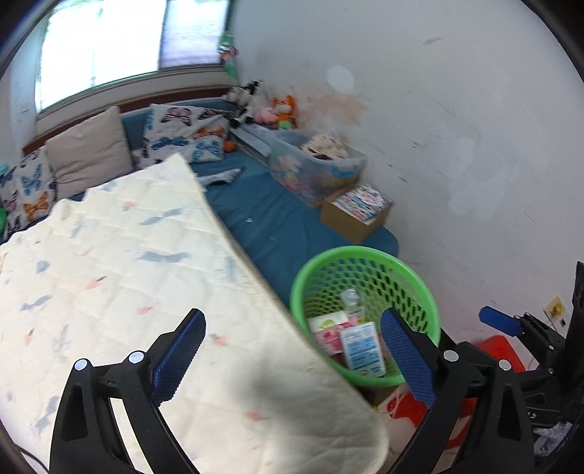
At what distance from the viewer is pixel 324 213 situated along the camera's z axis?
889 mm

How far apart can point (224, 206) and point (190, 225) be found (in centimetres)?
58.3

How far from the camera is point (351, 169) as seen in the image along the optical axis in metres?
0.92

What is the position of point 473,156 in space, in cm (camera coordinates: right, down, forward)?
(64.7, -32.5, 55.2)

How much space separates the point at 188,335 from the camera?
0.293 ft

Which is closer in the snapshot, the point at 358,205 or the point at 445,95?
the point at 445,95

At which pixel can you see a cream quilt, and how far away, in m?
(109, 274), 0.257 m

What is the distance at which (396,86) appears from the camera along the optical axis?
67.1cm

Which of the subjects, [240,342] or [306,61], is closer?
[240,342]

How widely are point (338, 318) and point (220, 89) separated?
1.96 m

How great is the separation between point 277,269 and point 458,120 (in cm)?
85.3

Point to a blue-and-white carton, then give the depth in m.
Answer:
[362,350], 0.345 m

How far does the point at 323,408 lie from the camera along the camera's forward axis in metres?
0.19

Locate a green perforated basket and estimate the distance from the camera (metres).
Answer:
(317, 269), 0.393 metres

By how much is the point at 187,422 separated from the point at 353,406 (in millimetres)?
173

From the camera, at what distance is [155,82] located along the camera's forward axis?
1.35 m

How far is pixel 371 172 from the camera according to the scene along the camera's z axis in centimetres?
95.6

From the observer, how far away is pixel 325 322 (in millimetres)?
443

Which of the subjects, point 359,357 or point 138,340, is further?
point 359,357

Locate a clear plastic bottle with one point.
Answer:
(352,298)

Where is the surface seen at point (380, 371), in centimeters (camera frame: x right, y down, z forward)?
(15.8, 21.9, 33.2)
